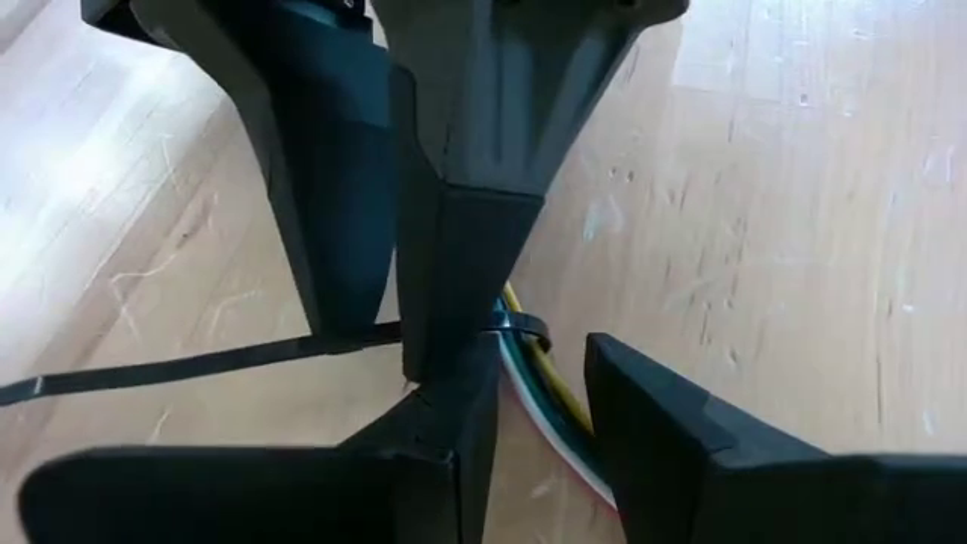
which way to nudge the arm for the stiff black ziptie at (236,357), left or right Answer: Left.
